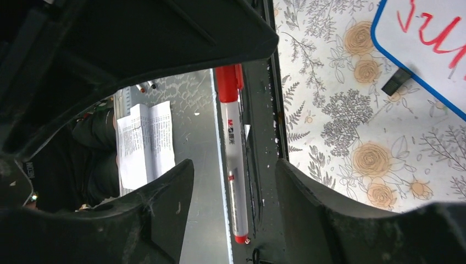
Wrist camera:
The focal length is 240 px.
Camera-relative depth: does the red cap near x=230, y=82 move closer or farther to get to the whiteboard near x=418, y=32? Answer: farther
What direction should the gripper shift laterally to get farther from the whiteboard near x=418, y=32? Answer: left
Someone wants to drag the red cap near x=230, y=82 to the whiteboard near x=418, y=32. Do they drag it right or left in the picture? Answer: right
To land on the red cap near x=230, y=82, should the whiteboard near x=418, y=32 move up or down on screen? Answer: down
